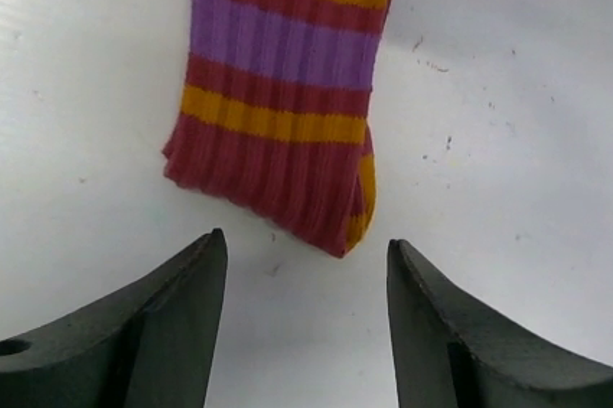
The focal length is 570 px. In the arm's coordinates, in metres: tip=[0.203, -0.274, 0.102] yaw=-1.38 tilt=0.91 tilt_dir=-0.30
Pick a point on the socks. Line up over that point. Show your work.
Socks: at (287, 48)
Where the gripper would land: (196, 203)
Offset right in the image ≈ 0.032 m
Offset up in the image ≈ 0.061 m
Image right, in the arm's axes = (cos(yaw), sin(yaw)) = (cos(-1.38), sin(-1.38)) = (0.190, -0.982)
Image up, in the arm's axes = (-sin(yaw), cos(yaw)) = (0.982, 0.190)
Move = offset right × image right + offset up × image up = 0.032 × (0.190, -0.982) + 0.061 × (0.982, 0.190) = (0.066, -0.020) m
New position = tip + move = (0.203, -0.274) + (0.066, -0.020) = (0.269, -0.294) m
Distance to move = √(0.066² + (-0.020)²) = 0.069 m
Lined up to begin with (within 0.02 m)? 0.069 ≥ 0.02, so no
